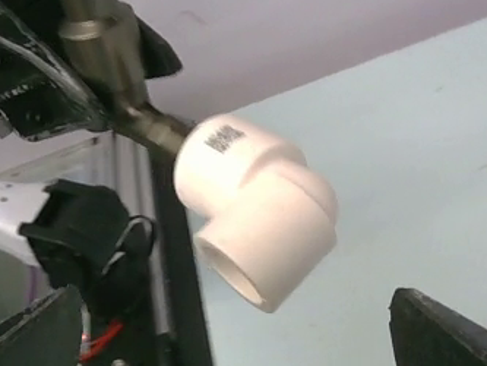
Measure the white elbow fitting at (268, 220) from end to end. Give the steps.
Actual span ≈ 6.0 cm
Edge pixels: (184, 142), (315, 264)
Apparent span = √((315 - 184)² + (264 - 142)²) = 179 px
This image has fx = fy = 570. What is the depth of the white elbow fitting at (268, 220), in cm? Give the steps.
Distance = focal length × actual span / apparent span = 570 × 6.0 / 179 = 19.1 cm
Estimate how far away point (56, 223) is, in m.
0.490
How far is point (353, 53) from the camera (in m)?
0.784
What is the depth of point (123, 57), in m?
0.210
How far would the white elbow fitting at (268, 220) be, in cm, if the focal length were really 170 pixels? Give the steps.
Distance = focal length × actual span / apparent span = 170 × 6.0 / 179 = 5.7 cm
